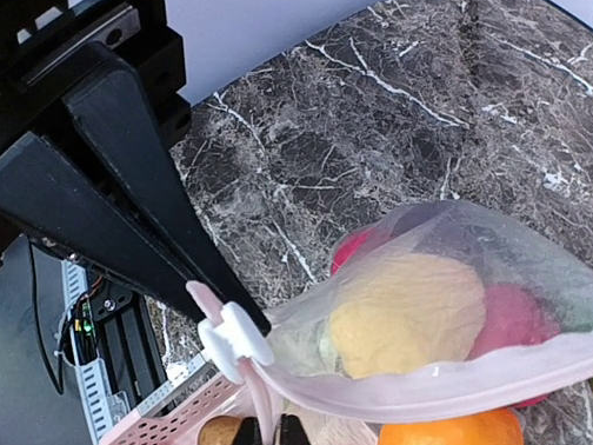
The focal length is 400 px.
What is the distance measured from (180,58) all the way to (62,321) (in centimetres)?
48.0

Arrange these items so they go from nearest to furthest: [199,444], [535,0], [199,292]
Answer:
[199,292] < [199,444] < [535,0]

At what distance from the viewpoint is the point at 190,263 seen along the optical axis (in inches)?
3.67

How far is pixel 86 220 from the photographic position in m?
0.083

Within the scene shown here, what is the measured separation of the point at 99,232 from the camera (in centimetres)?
8.4

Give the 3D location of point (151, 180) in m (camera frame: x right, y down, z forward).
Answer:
(-0.034, -0.010, 0.090)

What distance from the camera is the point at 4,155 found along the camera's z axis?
7.4 cm

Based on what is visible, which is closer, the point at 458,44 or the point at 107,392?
the point at 107,392

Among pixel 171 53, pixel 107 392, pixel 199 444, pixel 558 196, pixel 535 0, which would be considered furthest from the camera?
pixel 535 0

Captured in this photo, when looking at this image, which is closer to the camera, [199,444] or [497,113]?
[199,444]

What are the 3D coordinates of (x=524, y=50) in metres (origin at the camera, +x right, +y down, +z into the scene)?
(0.304, -0.227, 0.444)

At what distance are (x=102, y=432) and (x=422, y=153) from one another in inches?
18.81

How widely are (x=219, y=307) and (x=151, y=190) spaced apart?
0.104 feet

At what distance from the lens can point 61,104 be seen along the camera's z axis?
83 millimetres

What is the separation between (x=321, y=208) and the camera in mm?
432

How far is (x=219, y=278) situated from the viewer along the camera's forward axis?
95 millimetres

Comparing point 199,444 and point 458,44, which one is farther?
point 458,44

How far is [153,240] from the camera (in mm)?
91

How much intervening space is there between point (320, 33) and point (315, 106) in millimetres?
158

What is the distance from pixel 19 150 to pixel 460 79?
0.490 m

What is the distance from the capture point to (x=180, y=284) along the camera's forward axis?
0.092 meters

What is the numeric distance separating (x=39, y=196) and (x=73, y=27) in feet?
0.167

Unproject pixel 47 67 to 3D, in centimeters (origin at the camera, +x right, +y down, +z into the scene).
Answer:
(-6.5, -4.1, 8.7)
